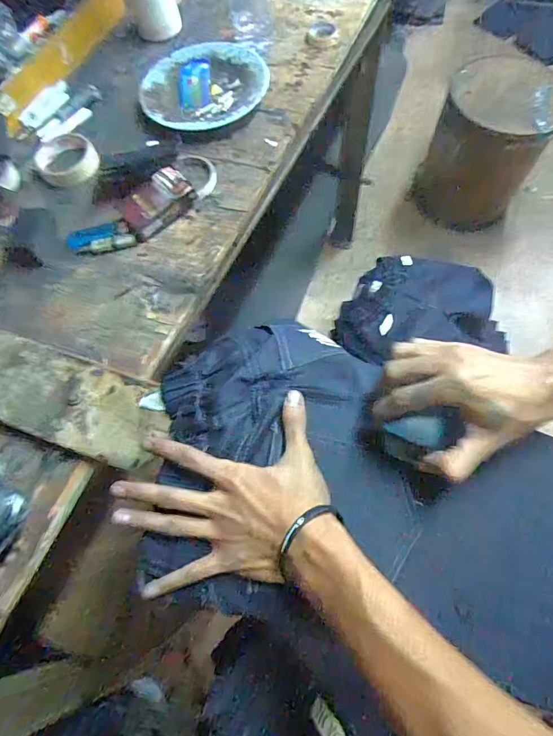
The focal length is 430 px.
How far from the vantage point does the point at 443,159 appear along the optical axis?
1.502 m

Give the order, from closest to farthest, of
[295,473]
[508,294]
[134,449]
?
[295,473] → [134,449] → [508,294]

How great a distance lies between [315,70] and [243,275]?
966mm

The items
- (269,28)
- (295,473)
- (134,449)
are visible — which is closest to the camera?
(295,473)

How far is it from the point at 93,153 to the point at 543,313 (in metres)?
1.542

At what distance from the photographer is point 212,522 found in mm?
355

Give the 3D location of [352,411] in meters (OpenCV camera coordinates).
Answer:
(0.072, 0.041, 0.405)

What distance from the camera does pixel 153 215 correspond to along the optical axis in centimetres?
54.9

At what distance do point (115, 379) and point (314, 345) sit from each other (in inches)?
8.33

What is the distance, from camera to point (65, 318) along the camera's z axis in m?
0.520

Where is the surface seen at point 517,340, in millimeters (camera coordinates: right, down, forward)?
(863, -98, 1527)

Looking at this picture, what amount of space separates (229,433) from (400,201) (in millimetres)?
1917

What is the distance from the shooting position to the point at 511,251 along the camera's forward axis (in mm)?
1866

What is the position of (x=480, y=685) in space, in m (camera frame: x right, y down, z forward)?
(0.115, 0.180, 0.241)

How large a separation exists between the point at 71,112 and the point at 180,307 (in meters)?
0.405

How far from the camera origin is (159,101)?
0.650 meters

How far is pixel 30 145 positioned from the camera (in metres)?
0.655

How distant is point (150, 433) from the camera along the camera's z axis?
0.422 metres

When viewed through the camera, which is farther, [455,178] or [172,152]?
[455,178]

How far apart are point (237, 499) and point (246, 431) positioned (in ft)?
0.222

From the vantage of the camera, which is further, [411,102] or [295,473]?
[411,102]

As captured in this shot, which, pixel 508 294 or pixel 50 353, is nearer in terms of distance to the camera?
pixel 50 353

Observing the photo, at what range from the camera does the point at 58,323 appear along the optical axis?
20.52 inches
